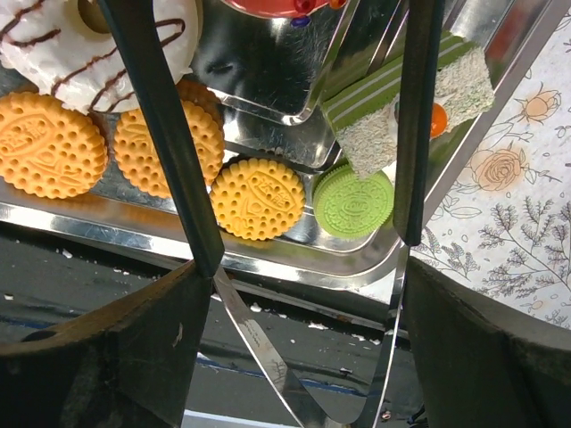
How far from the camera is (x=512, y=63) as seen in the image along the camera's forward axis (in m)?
0.17

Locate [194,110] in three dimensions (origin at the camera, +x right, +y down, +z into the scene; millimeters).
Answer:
(-39, -45, 168)

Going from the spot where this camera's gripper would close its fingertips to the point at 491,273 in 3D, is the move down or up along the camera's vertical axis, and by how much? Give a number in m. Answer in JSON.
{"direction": "down", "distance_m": 0.021}

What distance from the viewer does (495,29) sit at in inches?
6.69

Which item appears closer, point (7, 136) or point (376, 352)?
point (7, 136)

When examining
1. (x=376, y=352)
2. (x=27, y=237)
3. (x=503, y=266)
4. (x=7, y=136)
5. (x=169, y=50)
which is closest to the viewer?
(x=169, y=50)

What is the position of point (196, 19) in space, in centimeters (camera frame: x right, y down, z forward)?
(-3.2, -7.1, 14.2)

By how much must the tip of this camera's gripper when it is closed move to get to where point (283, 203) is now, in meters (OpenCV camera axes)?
(-0.009, -0.025, 0.052)

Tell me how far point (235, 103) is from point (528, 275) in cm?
23.5

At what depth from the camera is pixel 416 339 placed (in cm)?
12.5

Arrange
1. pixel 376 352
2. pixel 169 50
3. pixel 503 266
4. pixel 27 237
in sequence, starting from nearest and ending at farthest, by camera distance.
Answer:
pixel 169 50
pixel 27 237
pixel 503 266
pixel 376 352

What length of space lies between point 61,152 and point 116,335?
0.401 ft

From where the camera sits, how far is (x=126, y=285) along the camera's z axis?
0.761ft

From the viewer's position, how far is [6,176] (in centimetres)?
17.6

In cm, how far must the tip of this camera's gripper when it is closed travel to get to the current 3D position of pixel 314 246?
8.2

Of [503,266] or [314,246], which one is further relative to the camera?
[503,266]

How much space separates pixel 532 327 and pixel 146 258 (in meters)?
0.20

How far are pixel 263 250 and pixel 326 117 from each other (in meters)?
0.09

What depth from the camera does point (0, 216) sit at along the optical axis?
0.614 feet

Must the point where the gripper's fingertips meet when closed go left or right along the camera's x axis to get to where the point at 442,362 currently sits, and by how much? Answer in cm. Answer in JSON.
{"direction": "right", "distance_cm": 3.4}

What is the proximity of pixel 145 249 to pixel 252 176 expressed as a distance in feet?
0.23

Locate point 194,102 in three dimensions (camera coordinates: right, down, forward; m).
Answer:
(-0.041, -0.050, 0.176)

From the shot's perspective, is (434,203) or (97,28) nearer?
(97,28)

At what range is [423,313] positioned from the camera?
11.7cm

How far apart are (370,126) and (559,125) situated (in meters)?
0.13

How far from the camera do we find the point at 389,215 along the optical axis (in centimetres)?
22.2

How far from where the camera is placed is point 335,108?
0.17 m
